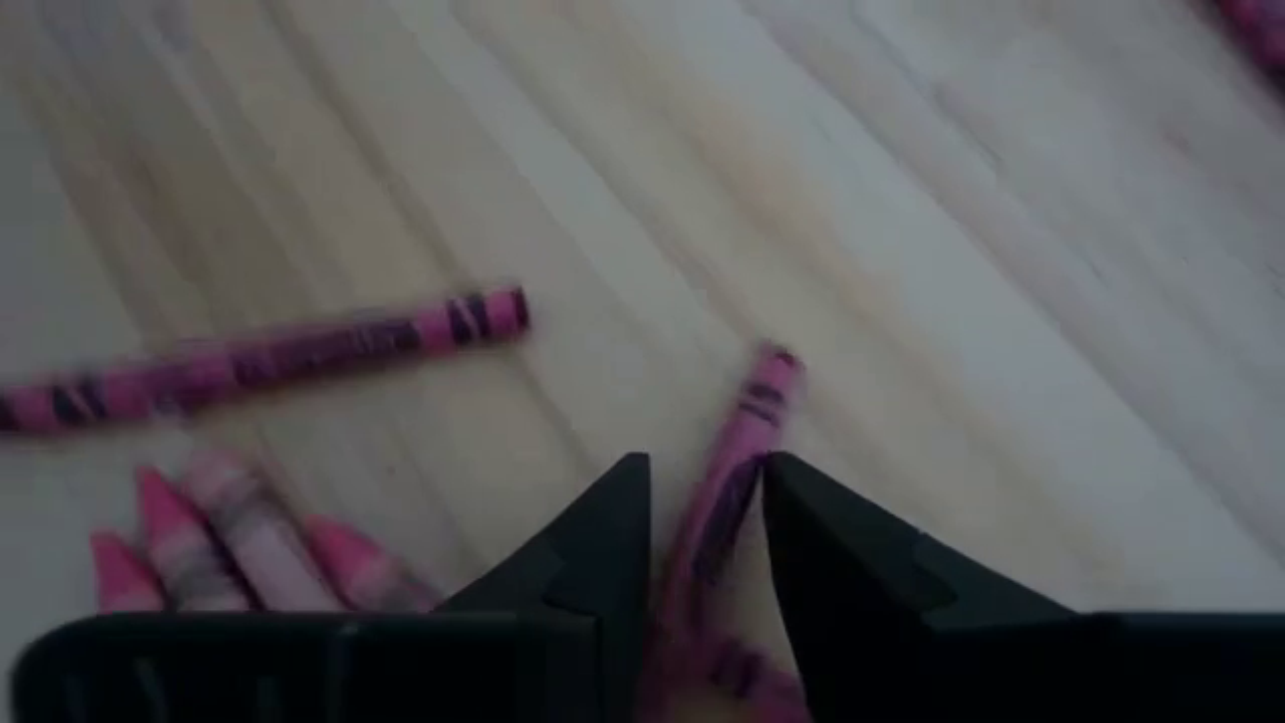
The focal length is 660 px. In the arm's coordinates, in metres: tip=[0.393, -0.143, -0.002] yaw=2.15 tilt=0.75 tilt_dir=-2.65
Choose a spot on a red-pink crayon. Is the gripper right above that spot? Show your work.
Red-pink crayon: at (207, 374)
Where the gripper would land: (709, 478)
Gap right in the picture ~ -0.083 m
Gap up in the picture ~ 0.015 m
Picture right, in the arm's axes = (cos(yaw), sin(yaw)) = (cos(2.15), sin(2.15)) = (-0.547, 0.837)
Picture up, in the arm's axes = (-sin(yaw), cos(yaw)) = (-0.837, -0.547)
Move = gap right * picture right + gap up * picture up = -0.083 * (-0.547, 0.837) + 0.015 * (-0.837, -0.547) = (0.033, -0.078) m
Target = tip + move = (0.393, -0.143) + (0.033, -0.078) = (0.426, -0.221) m
Length of the move = sqrt(0.033**2 + (-0.078)**2) = 0.085 m
Lined up (within 0.02 m)? 0.085 >= 0.02, so no
